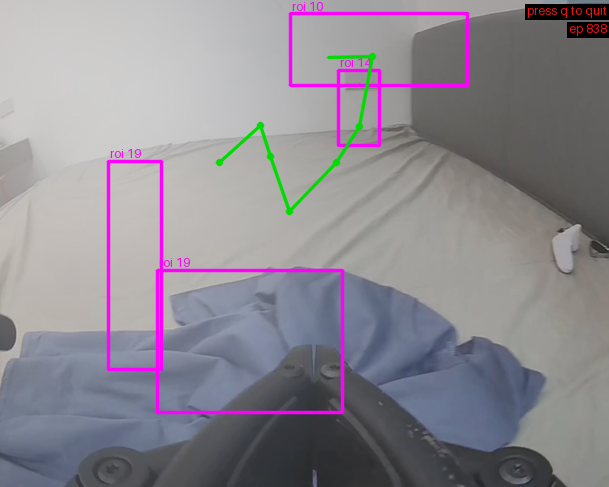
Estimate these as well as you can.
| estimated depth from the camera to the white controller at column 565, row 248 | 37.7 cm. |
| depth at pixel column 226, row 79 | 119.5 cm. |
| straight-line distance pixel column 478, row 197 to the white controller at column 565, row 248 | 27.1 cm. |
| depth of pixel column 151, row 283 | 42.3 cm. |
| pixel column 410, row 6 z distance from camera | 101.8 cm. |
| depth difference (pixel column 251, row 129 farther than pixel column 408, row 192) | 66.9 cm. |
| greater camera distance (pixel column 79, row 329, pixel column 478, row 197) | Pixel column 478, row 197. |
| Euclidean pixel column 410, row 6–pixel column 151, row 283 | 152.5 cm. |
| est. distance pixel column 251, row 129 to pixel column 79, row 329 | 120.6 cm. |
